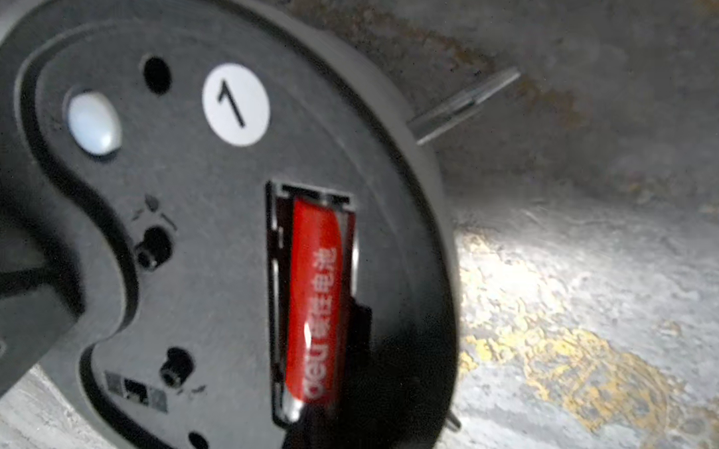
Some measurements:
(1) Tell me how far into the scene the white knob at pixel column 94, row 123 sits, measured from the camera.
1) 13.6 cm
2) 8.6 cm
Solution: 2
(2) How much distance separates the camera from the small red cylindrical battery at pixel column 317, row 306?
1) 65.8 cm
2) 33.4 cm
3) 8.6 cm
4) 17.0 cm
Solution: 3
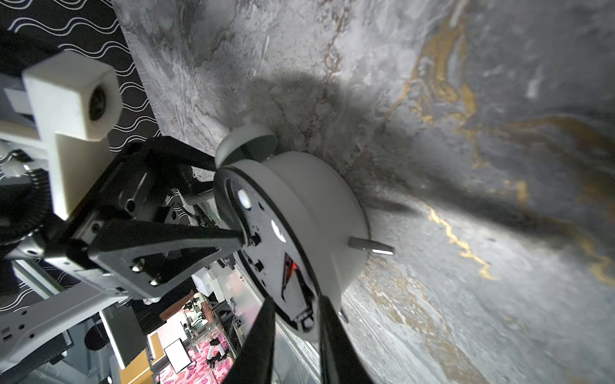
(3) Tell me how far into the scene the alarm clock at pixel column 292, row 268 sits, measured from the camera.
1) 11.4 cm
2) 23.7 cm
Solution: 1
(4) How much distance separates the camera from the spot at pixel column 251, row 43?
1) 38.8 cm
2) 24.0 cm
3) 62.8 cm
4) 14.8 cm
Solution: 4
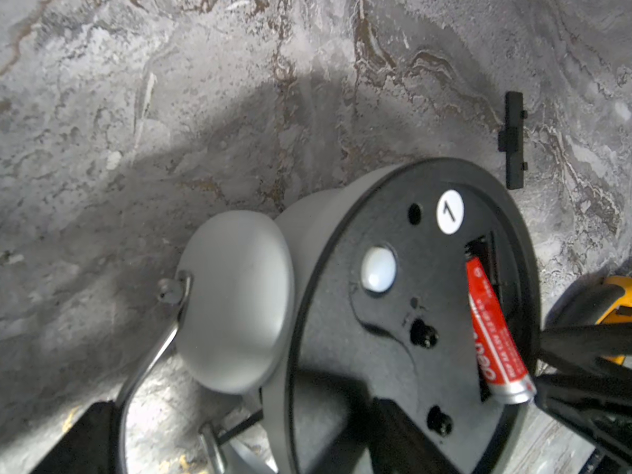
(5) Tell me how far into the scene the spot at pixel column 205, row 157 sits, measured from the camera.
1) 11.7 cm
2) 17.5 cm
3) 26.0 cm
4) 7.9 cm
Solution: 1
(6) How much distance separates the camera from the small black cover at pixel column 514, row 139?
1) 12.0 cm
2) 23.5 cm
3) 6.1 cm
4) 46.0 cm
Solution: 2
